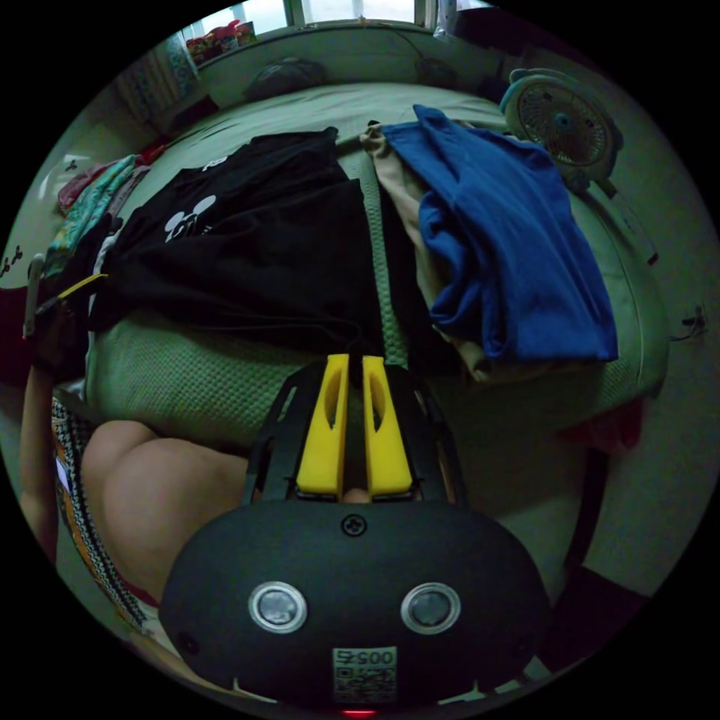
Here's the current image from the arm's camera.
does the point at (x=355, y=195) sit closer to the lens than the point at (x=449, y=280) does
no

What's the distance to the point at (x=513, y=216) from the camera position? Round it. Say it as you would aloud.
eleven centimetres

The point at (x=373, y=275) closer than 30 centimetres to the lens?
yes

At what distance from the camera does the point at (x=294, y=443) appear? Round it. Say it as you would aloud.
seven centimetres

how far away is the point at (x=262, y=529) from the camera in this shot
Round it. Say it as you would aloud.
four centimetres

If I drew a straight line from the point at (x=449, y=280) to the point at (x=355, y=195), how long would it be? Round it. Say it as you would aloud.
sixteen centimetres

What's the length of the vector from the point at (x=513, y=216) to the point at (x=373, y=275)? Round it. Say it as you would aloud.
twelve centimetres

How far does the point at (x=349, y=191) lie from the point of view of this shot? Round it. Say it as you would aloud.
nineteen centimetres

